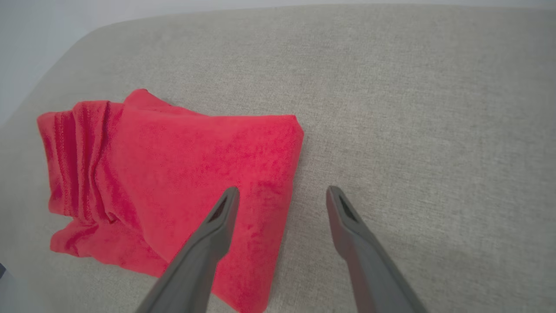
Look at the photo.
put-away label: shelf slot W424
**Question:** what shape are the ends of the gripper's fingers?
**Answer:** narrow and tapered

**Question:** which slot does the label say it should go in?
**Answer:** slot W424

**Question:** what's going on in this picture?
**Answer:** two dark gripper fingers are reaching over a crumpled red cloth lying on a plain grey surface.

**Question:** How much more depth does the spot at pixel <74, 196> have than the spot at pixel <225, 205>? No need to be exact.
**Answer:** 82 millimeters

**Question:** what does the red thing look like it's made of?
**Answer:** it looks like a soft, fuzzy fabric.

